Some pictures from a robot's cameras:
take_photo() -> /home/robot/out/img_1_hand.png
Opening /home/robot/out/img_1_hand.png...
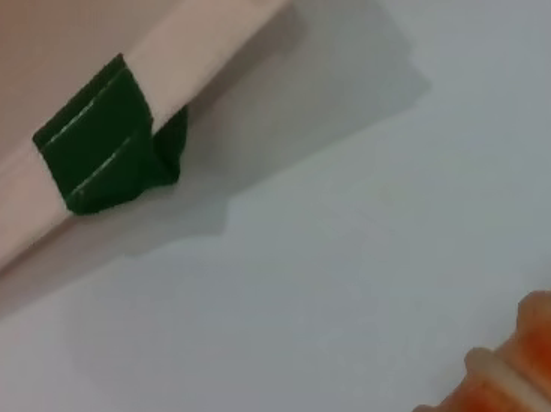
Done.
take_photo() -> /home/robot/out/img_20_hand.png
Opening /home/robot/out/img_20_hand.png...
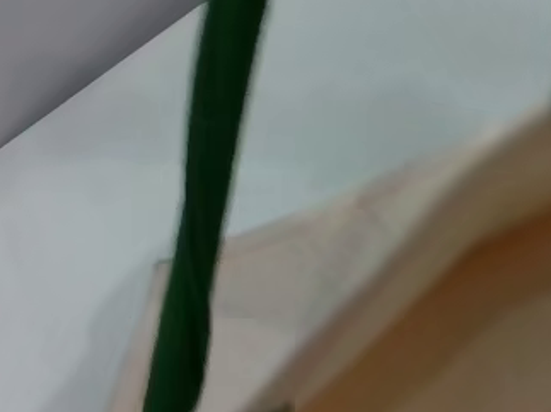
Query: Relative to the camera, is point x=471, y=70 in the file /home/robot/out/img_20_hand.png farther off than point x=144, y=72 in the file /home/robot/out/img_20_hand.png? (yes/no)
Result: no
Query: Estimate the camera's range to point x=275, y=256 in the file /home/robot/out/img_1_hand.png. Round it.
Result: Looks like 10 inches.
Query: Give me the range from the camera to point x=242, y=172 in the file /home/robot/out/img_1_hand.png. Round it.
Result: Around 11 inches.
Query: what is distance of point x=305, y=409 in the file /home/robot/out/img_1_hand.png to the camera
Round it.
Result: Its depth is about 9 inches.
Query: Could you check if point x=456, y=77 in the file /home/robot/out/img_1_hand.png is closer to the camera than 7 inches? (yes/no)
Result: no
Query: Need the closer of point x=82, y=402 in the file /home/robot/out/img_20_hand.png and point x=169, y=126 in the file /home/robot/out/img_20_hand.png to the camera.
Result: Closer: point x=82, y=402 in the file /home/robot/out/img_20_hand.png
